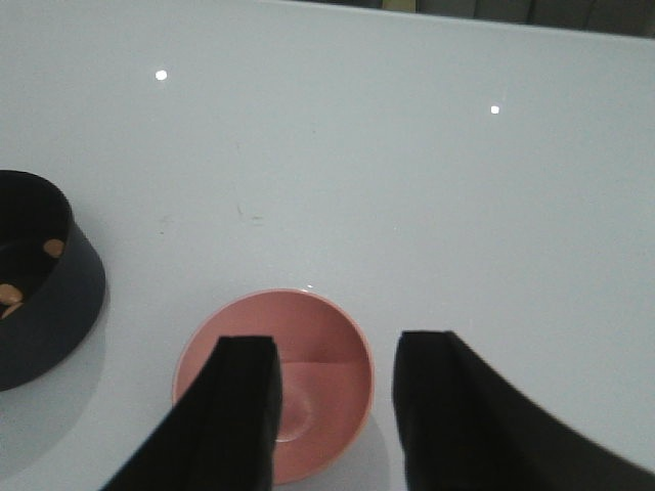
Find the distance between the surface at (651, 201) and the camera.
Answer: About 49.2 centimetres from the camera.
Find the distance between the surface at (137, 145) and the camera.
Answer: About 57.7 centimetres from the camera.
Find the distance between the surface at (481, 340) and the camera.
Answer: About 41.0 centimetres from the camera.
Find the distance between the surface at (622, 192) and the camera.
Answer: About 50.0 centimetres from the camera.
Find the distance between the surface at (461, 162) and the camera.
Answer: About 53.8 centimetres from the camera.
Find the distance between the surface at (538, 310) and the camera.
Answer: About 42.5 centimetres from the camera.
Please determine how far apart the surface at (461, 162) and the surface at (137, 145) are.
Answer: I get 36.1 centimetres.
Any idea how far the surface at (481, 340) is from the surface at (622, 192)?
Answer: I get 22.7 centimetres.
